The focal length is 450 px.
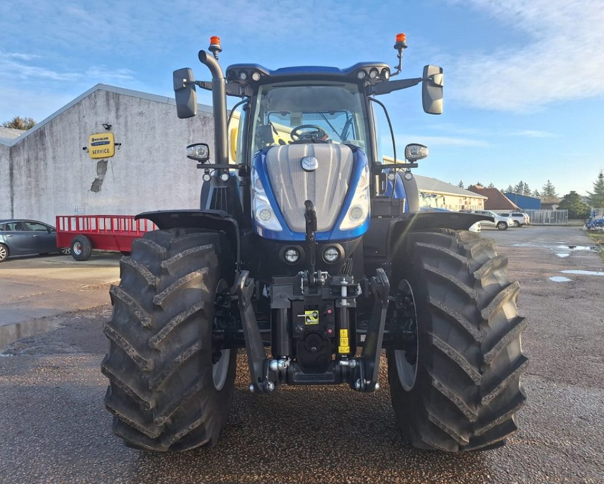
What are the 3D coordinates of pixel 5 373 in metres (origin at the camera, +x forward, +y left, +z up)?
(4.46, 2.94, -1.30)

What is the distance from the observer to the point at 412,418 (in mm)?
2623

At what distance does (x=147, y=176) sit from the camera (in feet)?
57.1

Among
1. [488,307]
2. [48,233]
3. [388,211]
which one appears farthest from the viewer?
[48,233]

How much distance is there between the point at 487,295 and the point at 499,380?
449mm

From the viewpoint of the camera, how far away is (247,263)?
132 inches

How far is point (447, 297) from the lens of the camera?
2.48 meters

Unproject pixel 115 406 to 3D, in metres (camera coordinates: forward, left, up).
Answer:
(2.42, 1.00, -0.89)

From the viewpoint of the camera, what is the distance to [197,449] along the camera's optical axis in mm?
2859

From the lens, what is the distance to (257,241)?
3131 mm

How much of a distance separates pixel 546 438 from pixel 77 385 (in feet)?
12.6

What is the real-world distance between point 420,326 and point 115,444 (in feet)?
7.04

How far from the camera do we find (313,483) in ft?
8.25

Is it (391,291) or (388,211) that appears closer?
(391,291)

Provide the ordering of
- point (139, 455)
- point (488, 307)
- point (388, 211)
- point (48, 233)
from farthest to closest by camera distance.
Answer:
1. point (48, 233)
2. point (388, 211)
3. point (139, 455)
4. point (488, 307)

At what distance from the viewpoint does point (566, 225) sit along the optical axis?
50406 mm

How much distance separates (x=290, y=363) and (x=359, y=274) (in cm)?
83

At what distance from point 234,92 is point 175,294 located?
2.27 metres

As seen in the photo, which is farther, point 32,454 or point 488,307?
point 32,454

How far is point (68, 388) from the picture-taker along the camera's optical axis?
402cm

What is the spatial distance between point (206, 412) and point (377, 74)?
2978 millimetres

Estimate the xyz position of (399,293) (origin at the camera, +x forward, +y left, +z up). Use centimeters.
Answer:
(297, -65, -34)

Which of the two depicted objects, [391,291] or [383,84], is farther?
[383,84]
